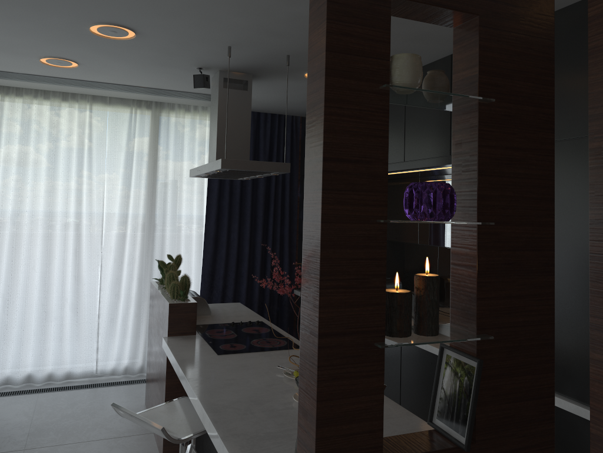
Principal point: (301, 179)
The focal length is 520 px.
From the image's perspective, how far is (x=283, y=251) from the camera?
5.39 metres

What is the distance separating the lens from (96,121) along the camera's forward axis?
4785 millimetres

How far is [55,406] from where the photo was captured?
4024 mm

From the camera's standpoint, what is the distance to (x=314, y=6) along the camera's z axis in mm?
1295

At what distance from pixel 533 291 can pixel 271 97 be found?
3425mm

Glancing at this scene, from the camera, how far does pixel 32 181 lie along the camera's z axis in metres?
4.56

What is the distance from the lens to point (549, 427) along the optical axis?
4.69 ft

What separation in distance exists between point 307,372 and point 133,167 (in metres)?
4.06

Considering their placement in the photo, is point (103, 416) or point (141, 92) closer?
point (103, 416)

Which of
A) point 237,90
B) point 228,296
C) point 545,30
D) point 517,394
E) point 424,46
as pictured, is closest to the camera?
point 517,394

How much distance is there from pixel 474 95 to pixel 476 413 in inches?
32.7

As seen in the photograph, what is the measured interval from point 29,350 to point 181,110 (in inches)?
99.1

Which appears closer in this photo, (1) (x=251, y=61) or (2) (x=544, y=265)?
(2) (x=544, y=265)

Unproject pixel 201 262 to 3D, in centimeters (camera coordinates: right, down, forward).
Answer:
(-97, 79, 503)

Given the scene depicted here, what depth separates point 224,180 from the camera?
5173mm

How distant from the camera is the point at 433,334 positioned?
4.31ft

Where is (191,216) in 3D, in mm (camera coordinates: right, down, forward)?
(-1067, 351, 5053)

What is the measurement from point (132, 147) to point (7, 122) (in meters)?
1.05

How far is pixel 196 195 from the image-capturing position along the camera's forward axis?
16.8 feet

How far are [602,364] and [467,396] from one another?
1024mm

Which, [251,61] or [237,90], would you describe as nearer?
[251,61]

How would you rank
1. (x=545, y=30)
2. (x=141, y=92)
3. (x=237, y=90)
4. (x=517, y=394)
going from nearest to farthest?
1. (x=517, y=394)
2. (x=545, y=30)
3. (x=237, y=90)
4. (x=141, y=92)

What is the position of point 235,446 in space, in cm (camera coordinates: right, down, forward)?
(-22, 90, 176)
